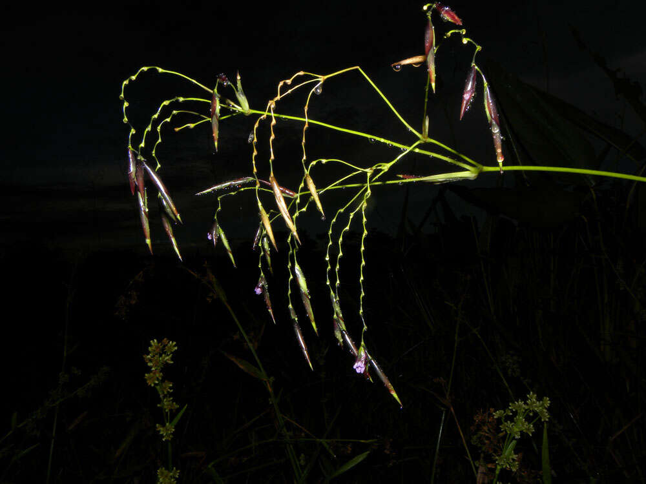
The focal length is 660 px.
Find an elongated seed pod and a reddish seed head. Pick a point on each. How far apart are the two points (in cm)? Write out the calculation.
Elongated seed pod: pixel (493, 124), depth ≈ 15.6 cm
Reddish seed head: pixel (430, 52), depth ≈ 14.9 cm
Offset in the image plane ≈ 2.2 cm
Depth offset = 15.6 − 14.9 = 0.7 cm
Straight-line distance = √(offset in the image plane² + depth offset²) = √(2.2² + 0.7²) = 2.3 cm
